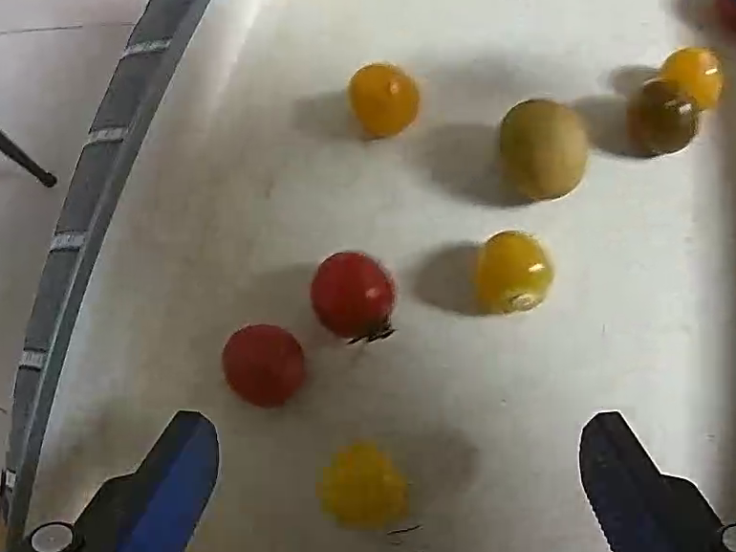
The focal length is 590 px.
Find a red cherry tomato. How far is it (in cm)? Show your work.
Position in the image: (352, 285)
Endpoints: (353, 252), (353, 341)
Apparent size = 341 − 252 = 89 px
True size ≈ 2.2 cm
Depth = focal length × true size ÷ apparent size = 590 × 2.2 ÷ 89 = 14.6 cm
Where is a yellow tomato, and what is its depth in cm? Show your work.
Position in the image: (383, 95)
Endpoints: (362, 67), (405, 127)
Apparent size = √((405 − 362)² + (127 − 67)²) = 74 px
True size ≈ 2.2 cm
Depth = focal length × true size ÷ apparent size = 590 × 2.2 ÷ 74 = 17.5 cm
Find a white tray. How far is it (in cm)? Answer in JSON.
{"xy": [713, 306], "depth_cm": 14.9}
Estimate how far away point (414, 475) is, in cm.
14.1
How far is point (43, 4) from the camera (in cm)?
110.9
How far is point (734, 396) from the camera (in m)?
0.139
